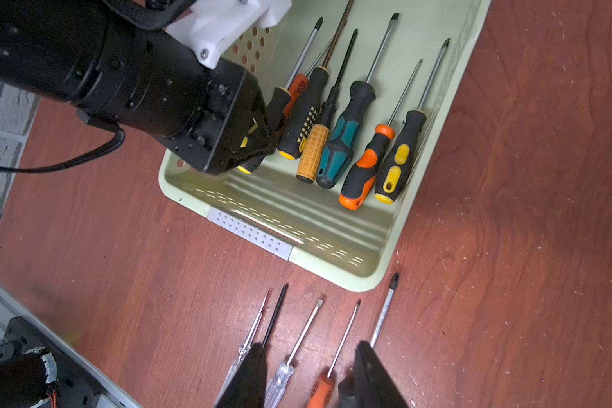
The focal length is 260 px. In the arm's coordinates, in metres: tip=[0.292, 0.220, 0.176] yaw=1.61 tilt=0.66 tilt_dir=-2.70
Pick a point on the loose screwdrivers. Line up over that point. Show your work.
Loose screwdrivers: at (302, 335)
Where the gripper would land: (367, 290)
Error right in the image ≈ -0.064 m
Error up in the image ≈ -0.044 m
Image right, in the arm's axes = (cos(yaw), sin(yaw)) = (cos(1.61), sin(1.61)) = (-0.039, 0.999)
Image up, in the arm's axes = (-sin(yaw), cos(yaw)) = (-0.999, -0.039)
Move = error right × image right + error up × image up = -0.064 × (-0.039, 0.999) + (-0.044) × (-0.999, -0.039) = (0.046, -0.062) m
Target = tip + move = (0.292, 0.220) + (0.046, -0.062) = (0.338, 0.158) m
Distance to move = √(0.046² + (-0.062)²) = 0.077 m
Lined up before moving (within 0.02 m)? 0.077 ≥ 0.02, so no
